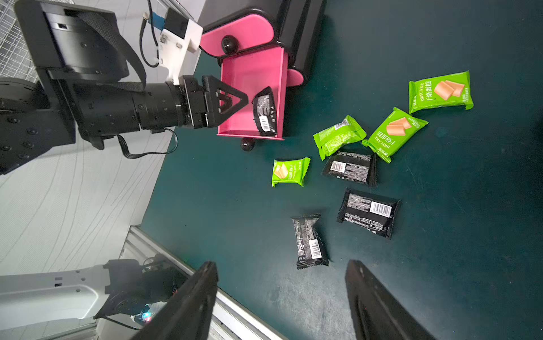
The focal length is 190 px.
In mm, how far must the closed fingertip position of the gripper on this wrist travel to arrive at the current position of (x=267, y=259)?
294

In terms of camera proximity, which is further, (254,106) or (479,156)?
(254,106)

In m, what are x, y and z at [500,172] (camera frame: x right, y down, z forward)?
(0.283, 0.007, 0.240)

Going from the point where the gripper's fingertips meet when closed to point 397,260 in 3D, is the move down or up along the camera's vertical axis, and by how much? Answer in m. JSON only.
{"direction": "down", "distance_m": 0.072}

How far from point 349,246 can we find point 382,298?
0.252 m

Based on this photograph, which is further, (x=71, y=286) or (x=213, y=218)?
(x=213, y=218)

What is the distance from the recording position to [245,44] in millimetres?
379

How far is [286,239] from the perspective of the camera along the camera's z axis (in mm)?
358

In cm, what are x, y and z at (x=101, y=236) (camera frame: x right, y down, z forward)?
(-59.5, 22.0, 64.4)

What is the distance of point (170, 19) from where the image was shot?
268 millimetres

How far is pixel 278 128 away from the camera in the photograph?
363 mm

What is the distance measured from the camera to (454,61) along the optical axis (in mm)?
301

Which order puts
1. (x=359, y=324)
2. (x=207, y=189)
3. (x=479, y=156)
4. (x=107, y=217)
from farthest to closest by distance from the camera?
(x=107, y=217)
(x=207, y=189)
(x=479, y=156)
(x=359, y=324)

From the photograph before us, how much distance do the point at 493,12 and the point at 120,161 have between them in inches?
37.92

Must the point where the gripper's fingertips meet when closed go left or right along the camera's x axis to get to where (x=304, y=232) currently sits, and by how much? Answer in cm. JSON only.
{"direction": "right", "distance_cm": 4.6}

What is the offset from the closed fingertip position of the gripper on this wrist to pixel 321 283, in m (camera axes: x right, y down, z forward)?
(0.072, 0.125, 0.212)

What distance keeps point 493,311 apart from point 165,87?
472 millimetres

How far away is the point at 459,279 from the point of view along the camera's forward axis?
232 mm

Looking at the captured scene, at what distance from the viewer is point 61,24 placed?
181 mm

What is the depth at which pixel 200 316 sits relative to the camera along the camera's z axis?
0.274 ft

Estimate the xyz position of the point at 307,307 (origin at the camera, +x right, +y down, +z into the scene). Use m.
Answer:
(0.050, 0.213, 0.308)

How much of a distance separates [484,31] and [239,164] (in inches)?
19.33

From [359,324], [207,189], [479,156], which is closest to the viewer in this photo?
[359,324]

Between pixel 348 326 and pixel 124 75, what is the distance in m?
0.426

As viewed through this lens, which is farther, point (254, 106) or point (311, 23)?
point (311, 23)

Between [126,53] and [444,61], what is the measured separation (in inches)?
17.81

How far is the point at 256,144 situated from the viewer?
0.464 meters
